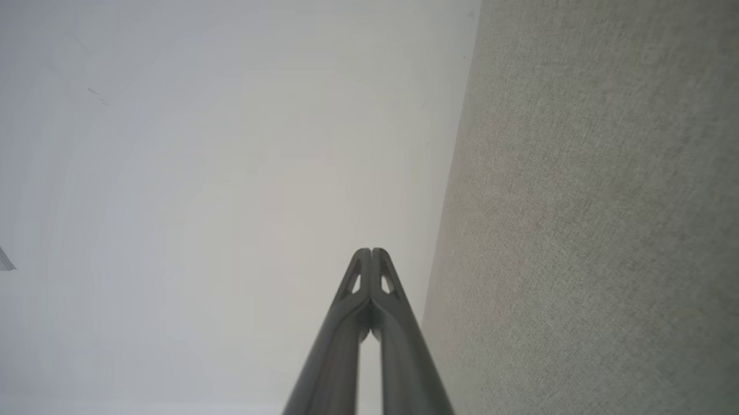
The camera sees point (x=196, y=23) at a depth of 44 centimetres.
The segment joining point (x=113, y=206) and point (x=196, y=23) has a length of 40 centimetres.
Between point (x=113, y=206) and point (x=508, y=332), the greater distance from the camera belongs to point (x=113, y=206).
The z-distance from the camera to point (x=211, y=125) is 52 centimetres.
